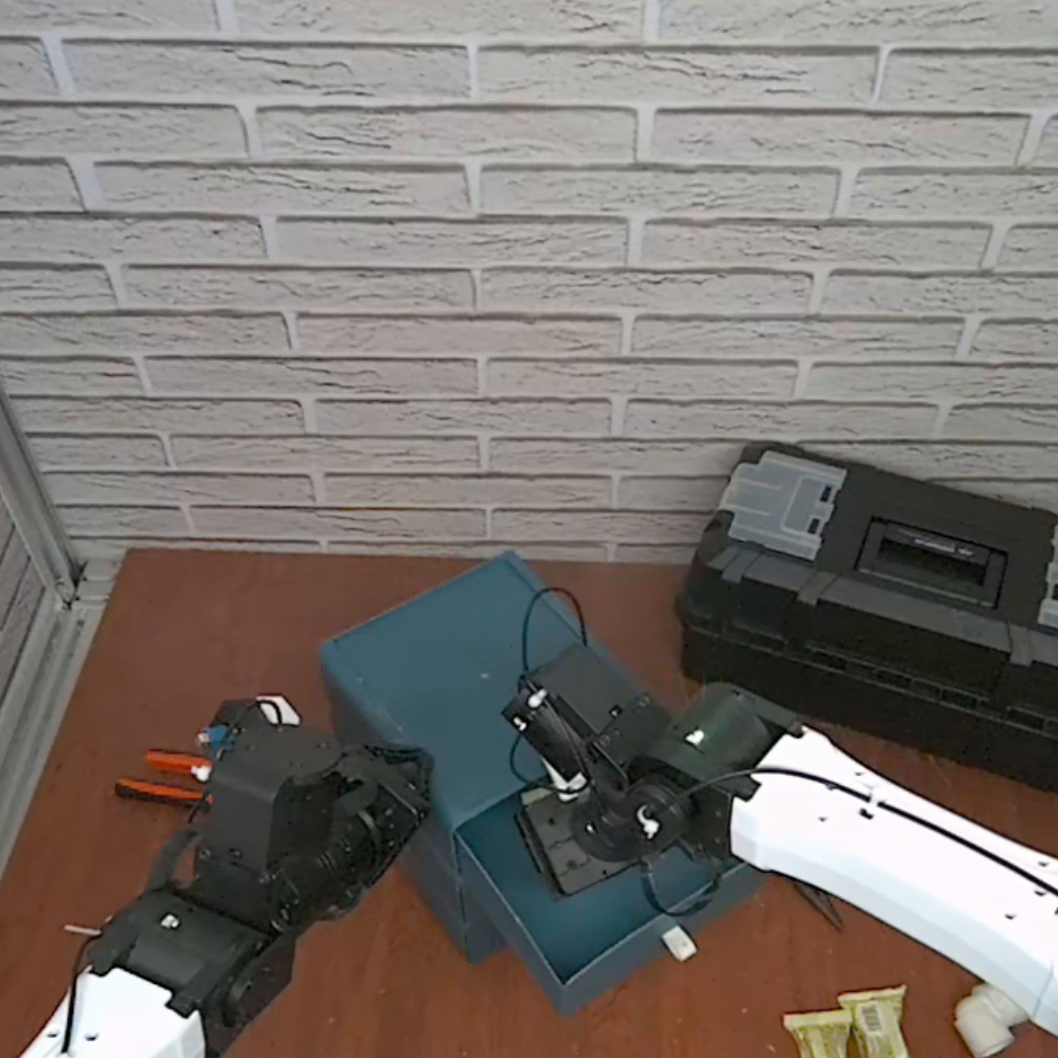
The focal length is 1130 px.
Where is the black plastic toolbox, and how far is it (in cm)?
(939, 616), 97.0 cm
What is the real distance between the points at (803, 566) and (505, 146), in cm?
42.8
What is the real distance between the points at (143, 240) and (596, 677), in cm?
63.0
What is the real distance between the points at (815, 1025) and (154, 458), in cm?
83.8
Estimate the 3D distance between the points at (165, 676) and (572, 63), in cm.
67.6
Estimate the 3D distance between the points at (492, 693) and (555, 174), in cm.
43.5
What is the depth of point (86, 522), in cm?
122.1
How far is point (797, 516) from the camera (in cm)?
103.6
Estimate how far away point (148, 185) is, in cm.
94.4
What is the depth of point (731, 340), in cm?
105.5
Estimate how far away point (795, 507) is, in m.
1.045
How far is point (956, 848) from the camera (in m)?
0.527
